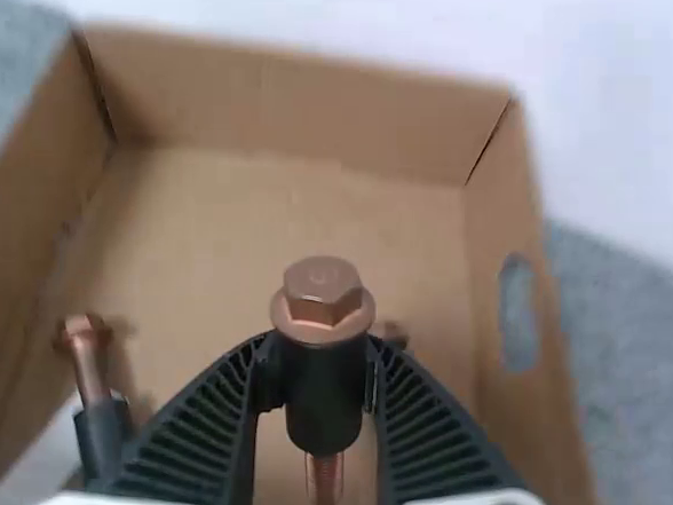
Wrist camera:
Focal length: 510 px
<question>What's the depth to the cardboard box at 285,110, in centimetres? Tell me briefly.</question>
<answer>The cardboard box at 285,110 lies at roughly 24.3 centimetres from the camera.</answer>
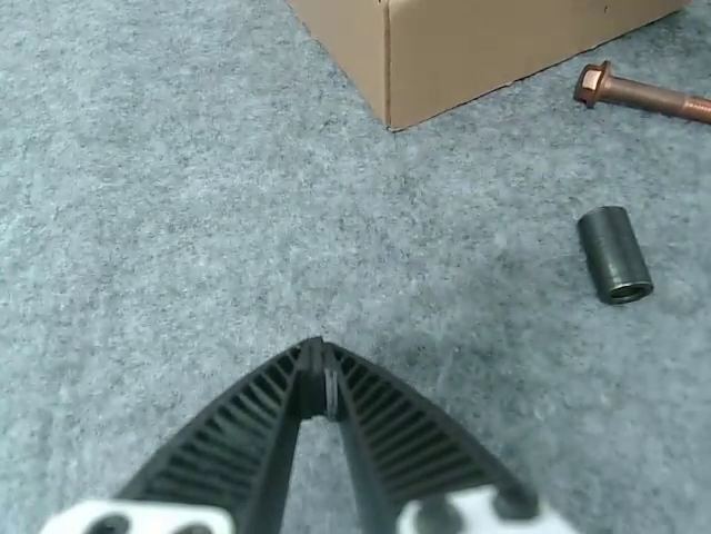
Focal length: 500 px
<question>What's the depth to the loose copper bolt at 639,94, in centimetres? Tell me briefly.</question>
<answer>The loose copper bolt at 639,94 lies at roughly 23.1 centimetres from the camera.</answer>
